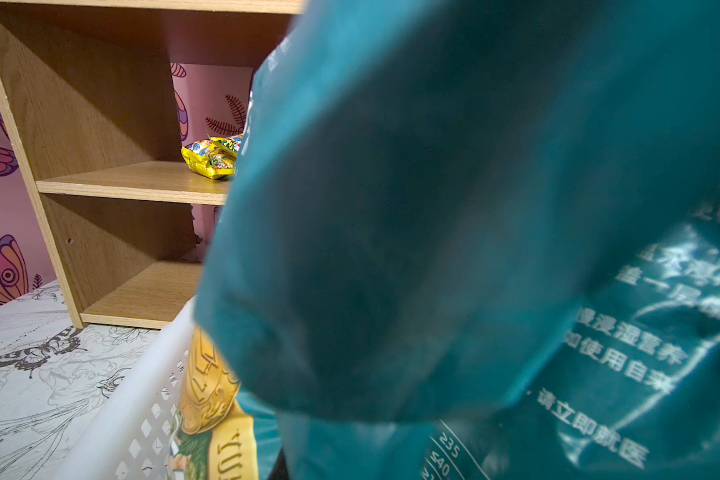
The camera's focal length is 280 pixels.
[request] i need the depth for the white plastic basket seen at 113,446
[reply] Estimated at 13.1 cm.
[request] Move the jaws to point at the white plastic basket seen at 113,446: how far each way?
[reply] I'd say 10.8 cm to the left and 5.0 cm down.
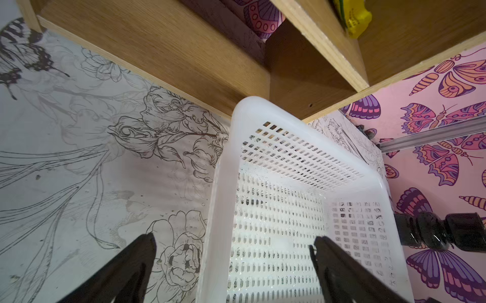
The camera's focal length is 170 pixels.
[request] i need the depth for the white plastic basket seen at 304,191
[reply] Estimated at 34.0 cm.
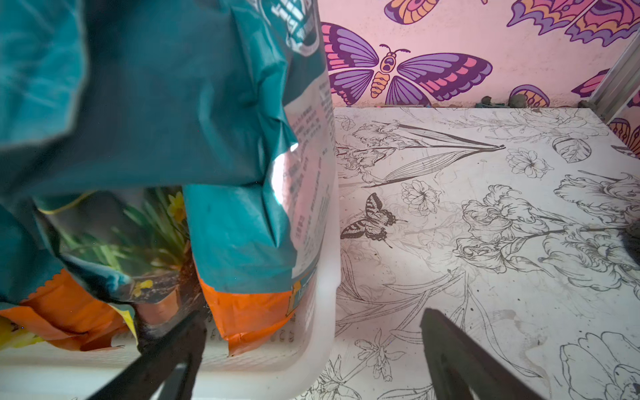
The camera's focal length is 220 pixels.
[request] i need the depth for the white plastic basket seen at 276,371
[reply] Estimated at 13.2 cm.
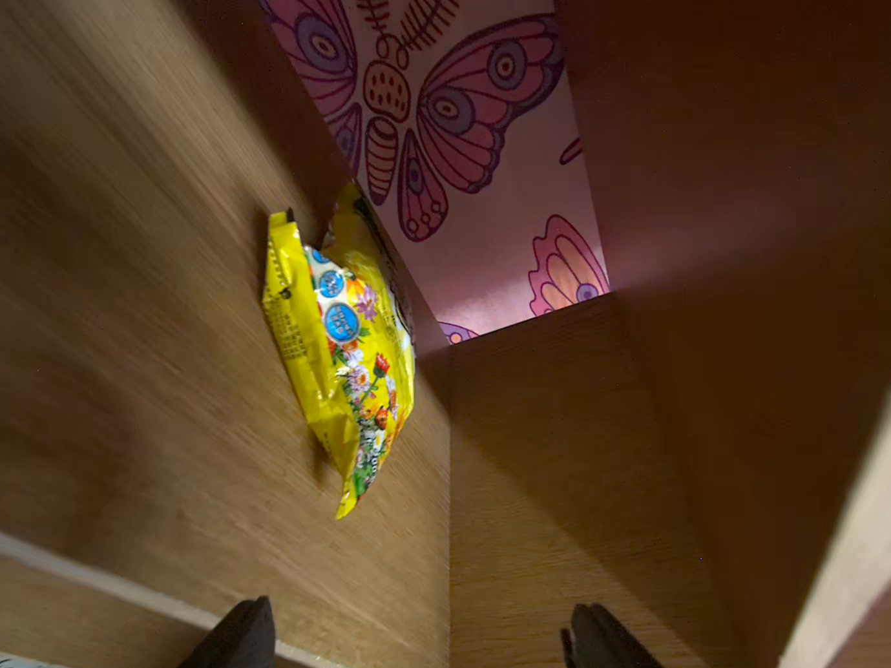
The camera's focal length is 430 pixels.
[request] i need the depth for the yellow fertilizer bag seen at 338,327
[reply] Estimated at 16.9 cm.
